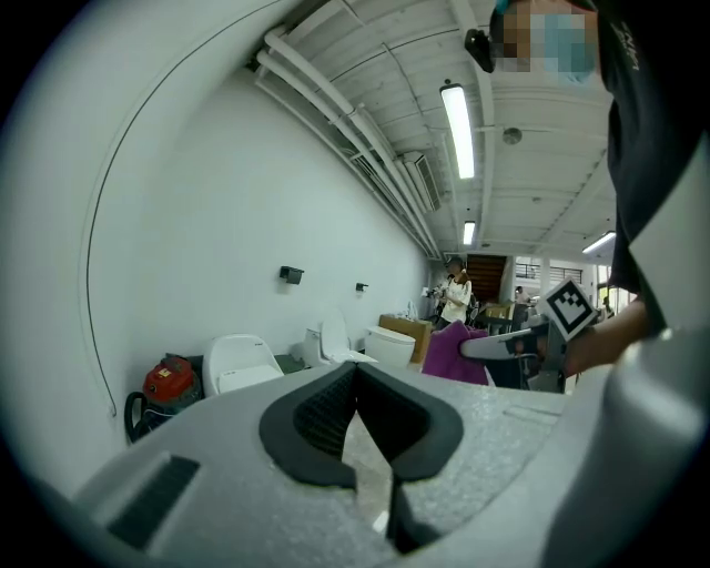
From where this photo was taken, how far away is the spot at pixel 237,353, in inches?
~31.6 inches.
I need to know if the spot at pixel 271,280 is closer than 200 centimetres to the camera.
Yes.
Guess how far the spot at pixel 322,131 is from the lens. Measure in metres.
~1.389 metres.
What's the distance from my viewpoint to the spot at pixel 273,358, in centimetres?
~95.8 centimetres.
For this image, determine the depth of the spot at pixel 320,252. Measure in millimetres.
~1682 millimetres.
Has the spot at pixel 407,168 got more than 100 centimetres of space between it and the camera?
Yes.
